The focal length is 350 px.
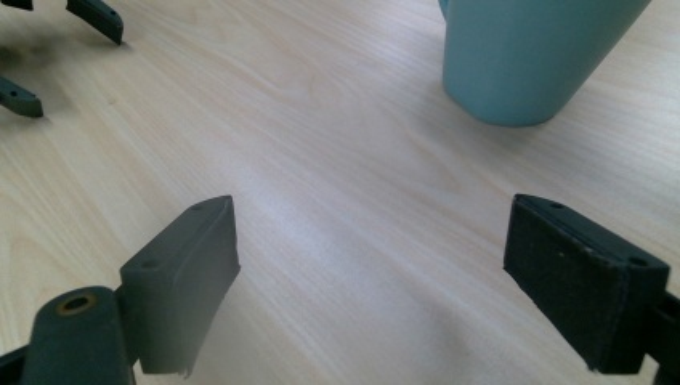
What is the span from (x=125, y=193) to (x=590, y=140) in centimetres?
24.9

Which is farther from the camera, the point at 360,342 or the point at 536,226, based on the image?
the point at 360,342

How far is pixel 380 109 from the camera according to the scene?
206mm

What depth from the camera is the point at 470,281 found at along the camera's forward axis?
14.7cm

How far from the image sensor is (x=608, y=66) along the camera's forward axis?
0.214m

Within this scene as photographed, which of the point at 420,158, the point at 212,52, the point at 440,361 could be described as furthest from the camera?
the point at 212,52

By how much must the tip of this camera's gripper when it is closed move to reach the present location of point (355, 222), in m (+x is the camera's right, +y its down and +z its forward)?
(-0.001, 0.008, 0.054)

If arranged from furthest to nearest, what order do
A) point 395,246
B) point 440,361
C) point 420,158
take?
point 420,158 → point 395,246 → point 440,361

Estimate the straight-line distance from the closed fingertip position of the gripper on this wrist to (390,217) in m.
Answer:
0.057

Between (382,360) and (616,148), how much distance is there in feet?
0.529

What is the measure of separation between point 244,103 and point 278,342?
0.144 m

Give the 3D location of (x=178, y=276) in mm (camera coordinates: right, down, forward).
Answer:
(-30, 16, 64)

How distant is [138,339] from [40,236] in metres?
0.157

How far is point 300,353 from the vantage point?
0.448 ft

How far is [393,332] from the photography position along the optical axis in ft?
0.454

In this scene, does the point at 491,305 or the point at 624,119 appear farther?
the point at 624,119

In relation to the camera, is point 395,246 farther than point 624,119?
No

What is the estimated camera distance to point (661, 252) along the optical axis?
0.487 ft

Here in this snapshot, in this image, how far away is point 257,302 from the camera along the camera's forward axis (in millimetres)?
149

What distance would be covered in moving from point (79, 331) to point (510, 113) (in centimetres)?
19.3

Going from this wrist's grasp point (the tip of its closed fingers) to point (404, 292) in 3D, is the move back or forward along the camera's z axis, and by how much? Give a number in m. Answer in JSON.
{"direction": "forward", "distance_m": 0.034}

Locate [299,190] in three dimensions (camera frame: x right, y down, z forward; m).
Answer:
(-0.021, -0.001, 0.178)

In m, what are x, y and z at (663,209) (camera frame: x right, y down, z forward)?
(0.149, 0.008, 0.159)

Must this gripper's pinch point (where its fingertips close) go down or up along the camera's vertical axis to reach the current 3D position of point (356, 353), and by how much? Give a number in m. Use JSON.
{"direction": "down", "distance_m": 0.056}

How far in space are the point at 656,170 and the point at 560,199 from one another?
2.08 inches

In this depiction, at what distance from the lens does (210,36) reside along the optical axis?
264 mm

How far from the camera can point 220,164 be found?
0.191m
